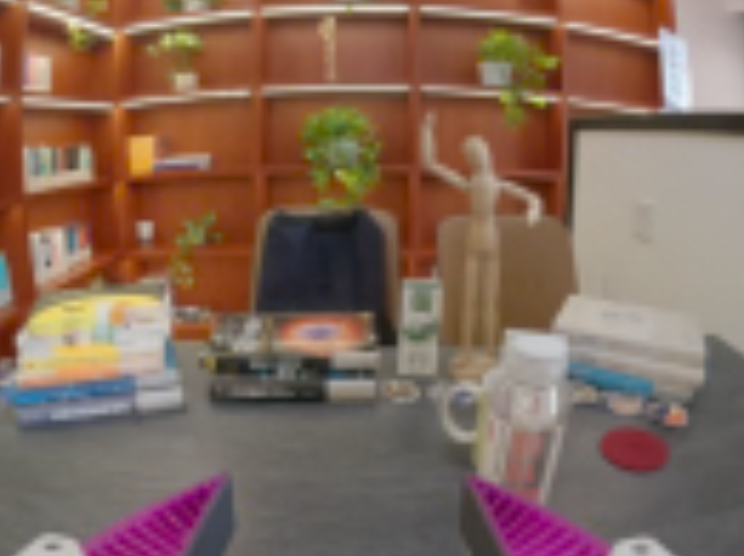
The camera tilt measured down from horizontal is 15°.
